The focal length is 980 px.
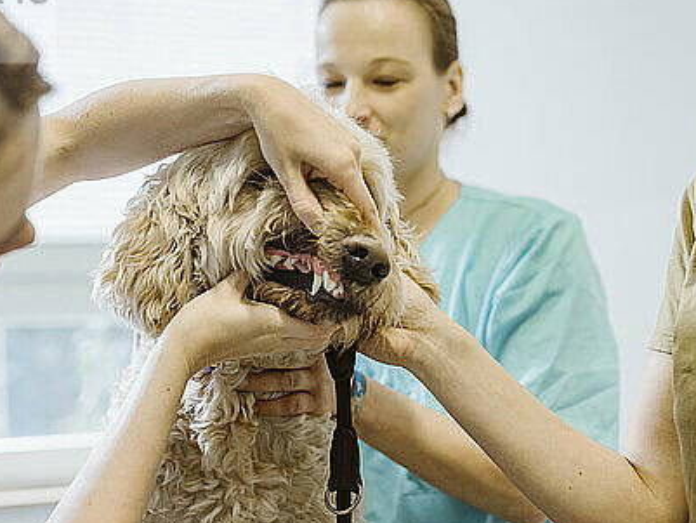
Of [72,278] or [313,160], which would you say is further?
[72,278]

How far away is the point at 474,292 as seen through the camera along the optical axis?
4.80 ft

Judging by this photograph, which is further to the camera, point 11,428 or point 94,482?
point 11,428

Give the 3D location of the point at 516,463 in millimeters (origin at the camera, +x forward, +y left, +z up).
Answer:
(1044, -179, -214)

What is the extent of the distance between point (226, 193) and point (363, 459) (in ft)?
1.71

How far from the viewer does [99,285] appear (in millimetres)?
1083

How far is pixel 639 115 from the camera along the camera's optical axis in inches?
78.1

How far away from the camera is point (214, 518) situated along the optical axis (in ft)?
3.42

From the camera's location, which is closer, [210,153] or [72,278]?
[210,153]

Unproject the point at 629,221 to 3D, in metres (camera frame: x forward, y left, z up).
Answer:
(2.03, -0.58, 0.08)

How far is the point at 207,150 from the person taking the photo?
1065 mm

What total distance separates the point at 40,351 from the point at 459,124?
48.0 inches

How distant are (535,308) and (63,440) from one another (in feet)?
4.03

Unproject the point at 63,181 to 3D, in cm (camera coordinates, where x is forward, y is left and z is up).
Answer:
(107, 31, 9)

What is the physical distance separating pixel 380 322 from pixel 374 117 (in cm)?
54

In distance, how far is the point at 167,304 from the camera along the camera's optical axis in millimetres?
1028

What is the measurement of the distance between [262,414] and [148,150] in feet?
1.03

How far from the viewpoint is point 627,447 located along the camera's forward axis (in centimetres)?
114

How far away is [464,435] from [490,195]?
449mm

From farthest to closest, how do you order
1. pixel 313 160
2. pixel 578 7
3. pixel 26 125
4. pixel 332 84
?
pixel 578 7 → pixel 332 84 → pixel 313 160 → pixel 26 125

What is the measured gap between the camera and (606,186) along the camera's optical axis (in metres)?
2.08

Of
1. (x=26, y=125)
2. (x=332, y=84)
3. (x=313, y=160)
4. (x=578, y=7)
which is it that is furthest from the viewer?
(x=578, y=7)

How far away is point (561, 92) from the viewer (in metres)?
2.17
